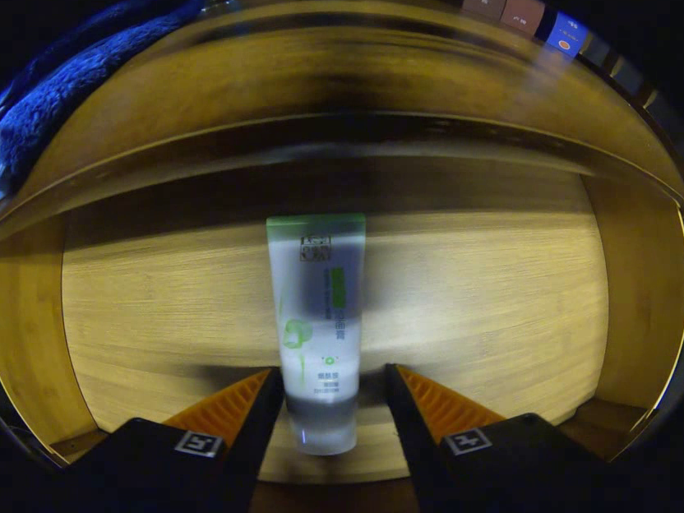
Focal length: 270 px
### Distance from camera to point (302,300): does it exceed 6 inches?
No.

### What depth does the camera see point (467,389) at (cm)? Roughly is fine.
About 13 centimetres.

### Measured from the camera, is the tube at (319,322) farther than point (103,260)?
No.

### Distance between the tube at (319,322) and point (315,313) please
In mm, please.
About 5 millimetres.

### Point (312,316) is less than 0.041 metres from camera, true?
No.

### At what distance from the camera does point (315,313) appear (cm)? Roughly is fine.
About 10 centimetres.

